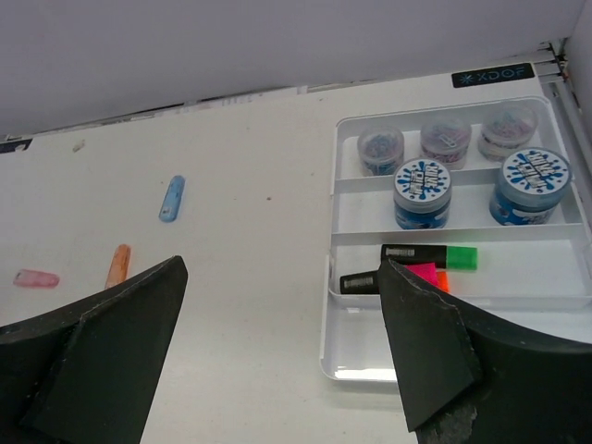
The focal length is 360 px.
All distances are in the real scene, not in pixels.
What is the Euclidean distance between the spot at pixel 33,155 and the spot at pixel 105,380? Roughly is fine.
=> ~87 cm
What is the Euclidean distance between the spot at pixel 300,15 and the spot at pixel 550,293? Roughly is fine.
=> ~51 cm
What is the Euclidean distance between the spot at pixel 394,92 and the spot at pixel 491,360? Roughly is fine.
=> ~58 cm
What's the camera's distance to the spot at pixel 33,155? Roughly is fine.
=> ~77 cm
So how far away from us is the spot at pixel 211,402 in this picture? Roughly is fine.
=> ~41 cm
